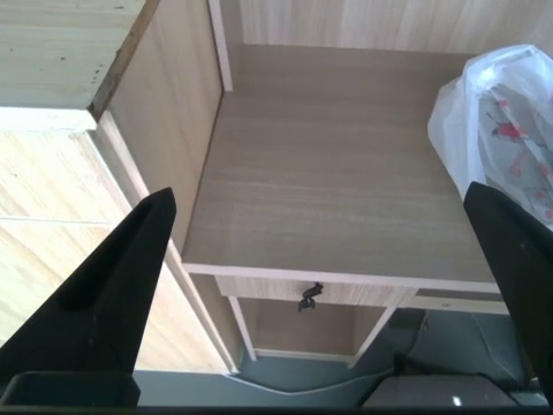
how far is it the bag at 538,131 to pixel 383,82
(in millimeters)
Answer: 248 mm
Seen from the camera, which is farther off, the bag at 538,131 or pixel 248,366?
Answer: Pixel 248,366
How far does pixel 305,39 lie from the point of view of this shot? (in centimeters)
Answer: 70.5 cm
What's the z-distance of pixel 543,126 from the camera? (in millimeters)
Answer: 562 mm
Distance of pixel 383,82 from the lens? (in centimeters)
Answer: 66.3 cm
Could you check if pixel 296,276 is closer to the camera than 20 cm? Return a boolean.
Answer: False
